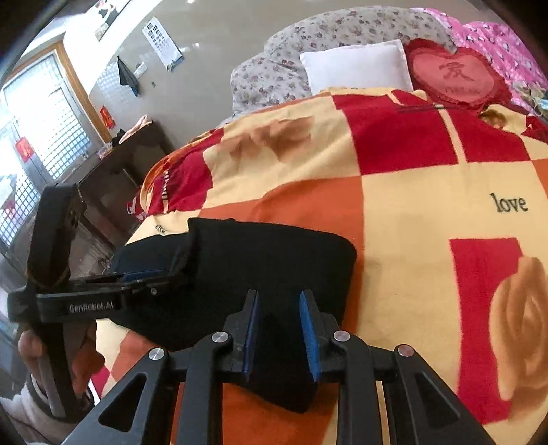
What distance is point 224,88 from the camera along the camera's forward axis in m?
1.060

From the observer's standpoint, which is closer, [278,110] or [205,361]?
[205,361]

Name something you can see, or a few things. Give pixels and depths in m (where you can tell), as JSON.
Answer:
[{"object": "pants", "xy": [274, 260], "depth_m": 0.158}, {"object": "dark wooden desk", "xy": [129, 161], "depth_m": 1.785}, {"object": "red heart cushion", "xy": [455, 75]}, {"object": "white pillow", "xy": [356, 65]}]

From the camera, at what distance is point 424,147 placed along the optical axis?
182 mm

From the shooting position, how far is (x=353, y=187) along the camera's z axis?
0.223 metres

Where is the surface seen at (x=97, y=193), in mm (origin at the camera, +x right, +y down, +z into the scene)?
(-1250, -346, 1058)

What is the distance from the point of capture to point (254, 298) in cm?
11.0

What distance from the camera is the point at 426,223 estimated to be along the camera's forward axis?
6.23 inches

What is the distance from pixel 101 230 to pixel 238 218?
222.5cm

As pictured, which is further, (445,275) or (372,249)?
(372,249)

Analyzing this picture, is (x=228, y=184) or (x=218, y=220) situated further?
(x=228, y=184)

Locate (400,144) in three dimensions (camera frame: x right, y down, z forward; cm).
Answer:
(14.7, -11.6, 19.7)

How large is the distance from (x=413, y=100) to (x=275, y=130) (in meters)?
0.284

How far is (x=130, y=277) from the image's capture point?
0.188 meters

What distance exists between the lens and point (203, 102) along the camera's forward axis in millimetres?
1174

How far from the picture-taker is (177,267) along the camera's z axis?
19.2 cm

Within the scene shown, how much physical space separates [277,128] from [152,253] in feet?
0.817

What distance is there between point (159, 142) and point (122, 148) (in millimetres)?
372
